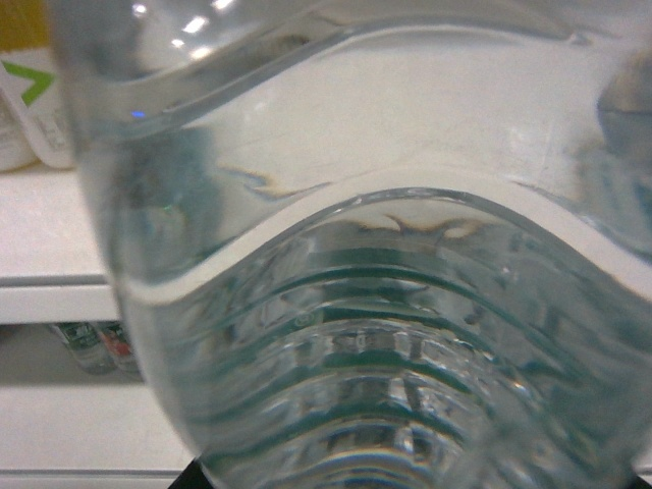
### what is distance of the point at (48, 125) to the camera
In millimetres, please. No need to be exact. Tell me briefly.
Approximately 348 mm.

### Give the depth of the point at (166, 458) relative to the camera. In millimetres, please. No need to be exact. Tell me briefly.
Around 464 mm.

### Where along the depth axis is the point at (97, 372), counting from the camera? In millimetres, please. No need to be exact. Tell me briefly.
Roughly 546 mm from the viewpoint.

